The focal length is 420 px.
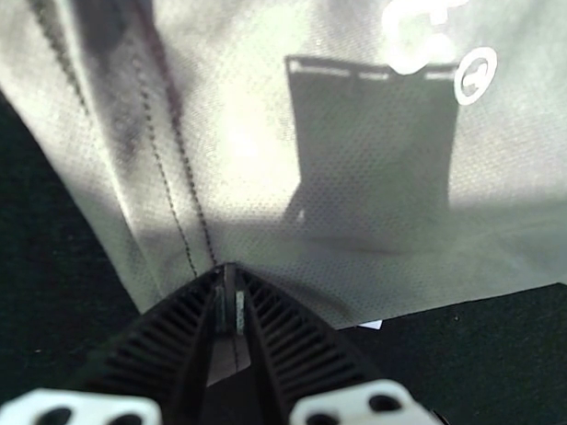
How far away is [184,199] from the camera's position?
0.362 feet

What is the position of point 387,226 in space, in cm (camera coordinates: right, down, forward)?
(3.2, 0.4, 12.8)

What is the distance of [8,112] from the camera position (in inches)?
3.67

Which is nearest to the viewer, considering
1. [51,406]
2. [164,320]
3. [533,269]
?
[51,406]

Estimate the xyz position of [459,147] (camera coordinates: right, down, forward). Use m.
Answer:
(0.050, -0.019, 0.122)

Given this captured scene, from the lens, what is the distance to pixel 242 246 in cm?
12.1

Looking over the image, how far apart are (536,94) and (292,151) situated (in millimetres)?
71

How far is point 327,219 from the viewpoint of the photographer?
0.399 feet

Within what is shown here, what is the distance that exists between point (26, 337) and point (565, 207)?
18.2cm

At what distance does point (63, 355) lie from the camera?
0.148 m

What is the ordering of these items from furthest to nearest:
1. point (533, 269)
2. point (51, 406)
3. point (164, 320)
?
point (533, 269), point (164, 320), point (51, 406)

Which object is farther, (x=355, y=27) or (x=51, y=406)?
(x=355, y=27)

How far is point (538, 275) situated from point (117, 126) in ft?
0.492

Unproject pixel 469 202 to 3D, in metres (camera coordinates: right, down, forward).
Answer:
(0.057, -0.003, 0.130)

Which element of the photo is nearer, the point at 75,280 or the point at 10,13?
the point at 10,13

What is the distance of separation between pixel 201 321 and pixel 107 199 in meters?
0.039

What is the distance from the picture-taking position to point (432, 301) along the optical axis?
0.151m

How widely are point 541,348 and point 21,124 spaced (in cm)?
21.9

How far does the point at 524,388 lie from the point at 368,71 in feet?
0.633

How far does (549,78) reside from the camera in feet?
0.387

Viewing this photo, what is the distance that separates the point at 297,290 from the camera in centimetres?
13.3

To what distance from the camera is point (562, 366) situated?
8.23 inches
